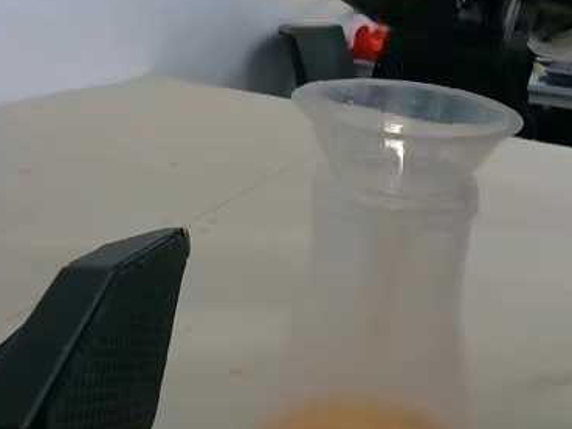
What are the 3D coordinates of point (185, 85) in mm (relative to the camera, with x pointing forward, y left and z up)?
(927, 147, 192)

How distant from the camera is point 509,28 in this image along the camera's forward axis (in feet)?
0.690

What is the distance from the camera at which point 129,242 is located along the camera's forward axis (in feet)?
0.302

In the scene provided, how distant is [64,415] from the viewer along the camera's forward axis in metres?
0.063

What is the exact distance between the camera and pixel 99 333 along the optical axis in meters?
0.070

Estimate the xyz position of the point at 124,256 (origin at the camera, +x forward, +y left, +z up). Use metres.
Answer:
(0.083, 0.021, -0.006)

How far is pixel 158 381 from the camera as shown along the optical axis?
0.289ft

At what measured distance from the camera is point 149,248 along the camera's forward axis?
0.089 metres

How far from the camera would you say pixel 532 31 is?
8.52 inches

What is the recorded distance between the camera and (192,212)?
50.0 centimetres
